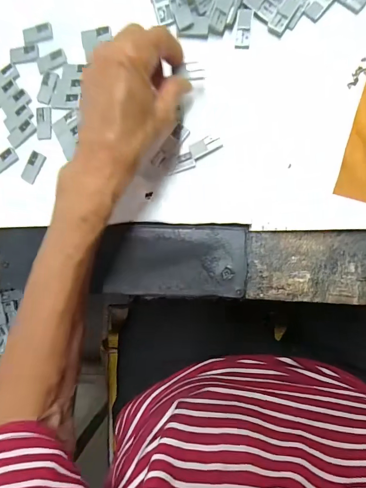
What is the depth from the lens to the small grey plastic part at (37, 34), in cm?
29.7
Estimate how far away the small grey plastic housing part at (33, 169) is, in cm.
29.3
